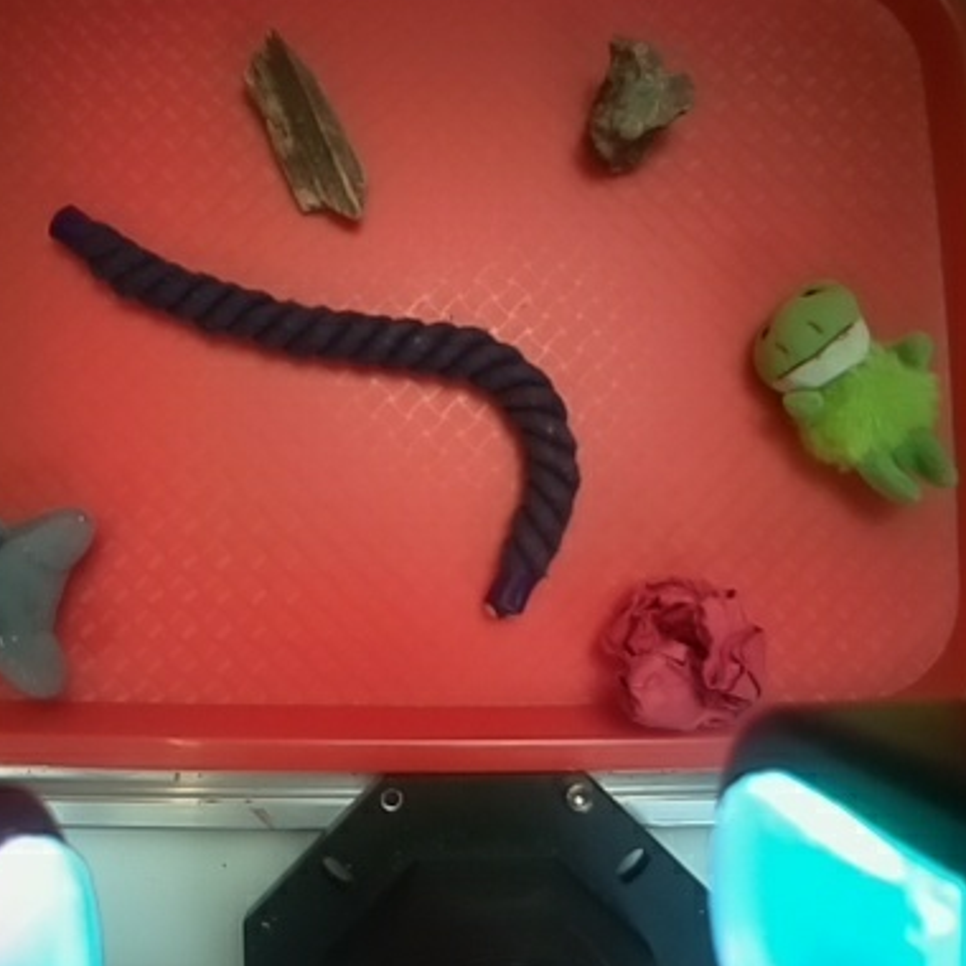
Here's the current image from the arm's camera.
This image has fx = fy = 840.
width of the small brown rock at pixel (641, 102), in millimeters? Approximately 26 mm.
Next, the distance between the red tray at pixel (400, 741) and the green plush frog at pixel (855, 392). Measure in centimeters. Approximately 18.4 cm.
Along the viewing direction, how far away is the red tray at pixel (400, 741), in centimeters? Approximately 26.0 cm.
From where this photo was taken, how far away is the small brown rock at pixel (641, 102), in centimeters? Approximately 26.5 cm.
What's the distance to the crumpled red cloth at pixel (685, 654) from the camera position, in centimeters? Approximately 26.3 cm.
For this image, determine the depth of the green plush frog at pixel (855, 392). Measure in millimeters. Approximately 267 mm.
